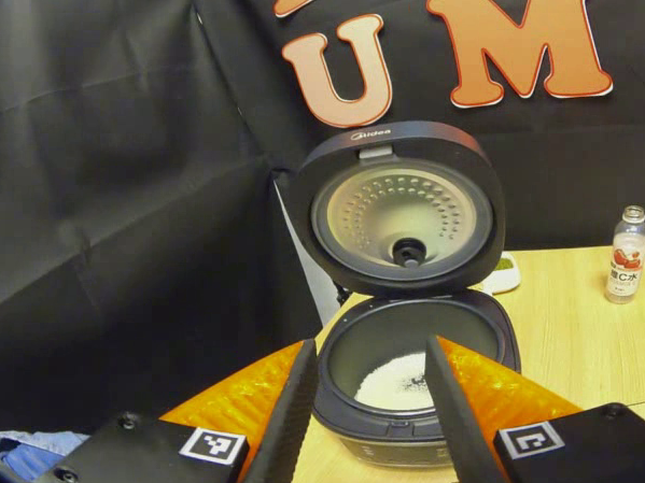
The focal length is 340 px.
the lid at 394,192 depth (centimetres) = 36.1
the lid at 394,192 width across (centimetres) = 23.0
